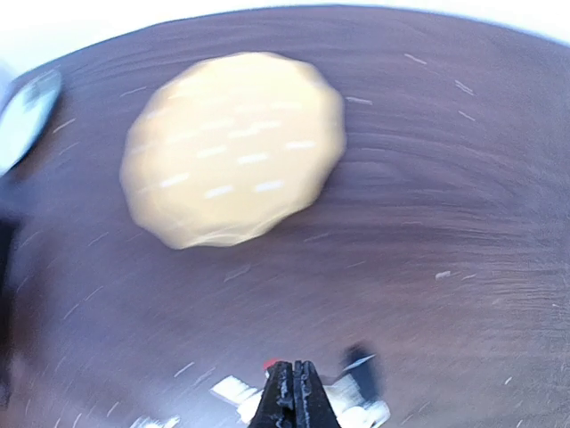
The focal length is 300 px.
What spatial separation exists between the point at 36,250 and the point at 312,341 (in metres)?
0.383

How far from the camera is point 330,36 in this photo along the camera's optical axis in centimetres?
31.9

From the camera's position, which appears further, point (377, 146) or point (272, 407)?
point (377, 146)

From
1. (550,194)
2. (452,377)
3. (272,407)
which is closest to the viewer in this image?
(272,407)

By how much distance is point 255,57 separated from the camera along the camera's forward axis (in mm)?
298

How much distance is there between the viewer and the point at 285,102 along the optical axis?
0.940ft

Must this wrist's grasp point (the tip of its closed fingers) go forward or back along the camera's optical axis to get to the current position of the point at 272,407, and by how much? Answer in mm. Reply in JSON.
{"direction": "back", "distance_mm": 27}

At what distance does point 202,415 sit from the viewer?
0.222 metres

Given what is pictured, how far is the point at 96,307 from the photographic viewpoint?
27.2 centimetres

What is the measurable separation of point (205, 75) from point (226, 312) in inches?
9.80

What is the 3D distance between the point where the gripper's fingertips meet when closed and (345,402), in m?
0.153

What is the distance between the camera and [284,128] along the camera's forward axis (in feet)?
0.912

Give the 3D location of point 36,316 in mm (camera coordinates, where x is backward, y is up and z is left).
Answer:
(-285, -138, 332)

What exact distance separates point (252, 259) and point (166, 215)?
0.103 m

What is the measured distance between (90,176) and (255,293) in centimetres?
26.3

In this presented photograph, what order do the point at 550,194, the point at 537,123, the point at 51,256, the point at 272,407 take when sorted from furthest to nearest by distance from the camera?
the point at 51,256 → the point at 537,123 → the point at 550,194 → the point at 272,407

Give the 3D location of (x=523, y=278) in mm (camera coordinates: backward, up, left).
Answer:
(-206, -59, -205)

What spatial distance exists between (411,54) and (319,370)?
0.332m

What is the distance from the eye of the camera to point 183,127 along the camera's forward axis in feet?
0.978

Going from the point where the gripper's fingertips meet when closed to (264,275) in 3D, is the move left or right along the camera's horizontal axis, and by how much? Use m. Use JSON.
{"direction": "left", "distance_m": 0.022}

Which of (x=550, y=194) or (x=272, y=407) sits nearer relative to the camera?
(x=272, y=407)

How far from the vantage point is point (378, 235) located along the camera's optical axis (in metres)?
0.243

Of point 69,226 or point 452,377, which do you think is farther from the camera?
point 69,226

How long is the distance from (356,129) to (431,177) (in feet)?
0.273

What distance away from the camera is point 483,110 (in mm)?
257

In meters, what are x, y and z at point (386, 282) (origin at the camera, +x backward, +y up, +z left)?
(-0.231, -0.057, -0.078)

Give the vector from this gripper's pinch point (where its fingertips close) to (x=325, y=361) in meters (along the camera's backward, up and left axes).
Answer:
(-0.129, -0.065, -0.027)
